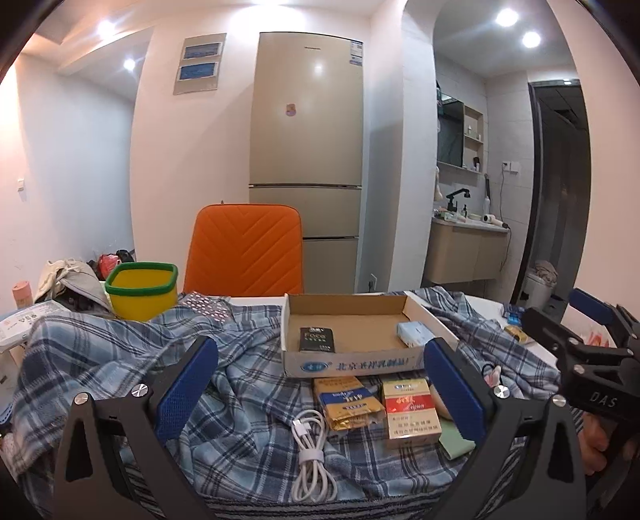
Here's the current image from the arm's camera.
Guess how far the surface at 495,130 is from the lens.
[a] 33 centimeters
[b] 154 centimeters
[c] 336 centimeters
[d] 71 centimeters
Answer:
[b] 154 centimeters
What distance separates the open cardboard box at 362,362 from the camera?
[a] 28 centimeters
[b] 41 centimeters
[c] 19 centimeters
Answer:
[a] 28 centimeters
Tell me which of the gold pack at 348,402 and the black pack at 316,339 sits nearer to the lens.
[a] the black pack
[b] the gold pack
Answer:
[b] the gold pack
